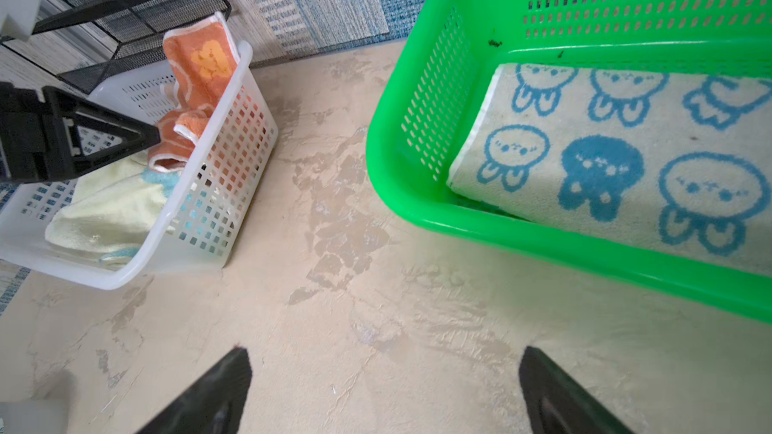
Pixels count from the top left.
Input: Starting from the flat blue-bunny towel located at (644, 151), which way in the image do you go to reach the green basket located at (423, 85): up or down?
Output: up
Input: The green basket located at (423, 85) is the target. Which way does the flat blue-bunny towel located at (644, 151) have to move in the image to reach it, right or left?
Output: left
